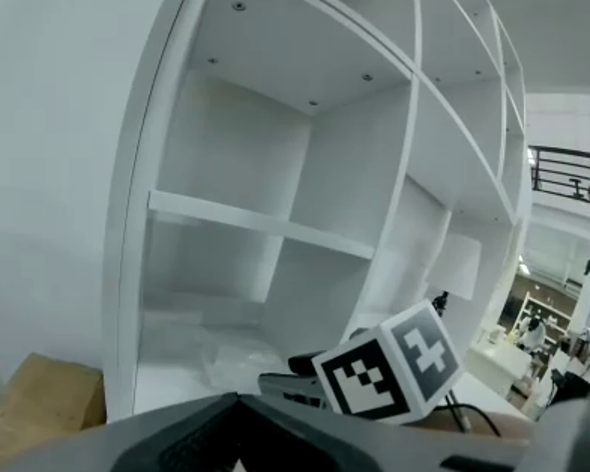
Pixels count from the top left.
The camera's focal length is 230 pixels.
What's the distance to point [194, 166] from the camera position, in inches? 15.3 in.
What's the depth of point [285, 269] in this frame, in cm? 44.4 cm.
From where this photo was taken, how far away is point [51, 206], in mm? 268 mm.
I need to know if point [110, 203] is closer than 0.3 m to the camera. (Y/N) Y.
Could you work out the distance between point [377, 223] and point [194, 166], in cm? 31.9 cm.
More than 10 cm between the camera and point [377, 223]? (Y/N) Y.
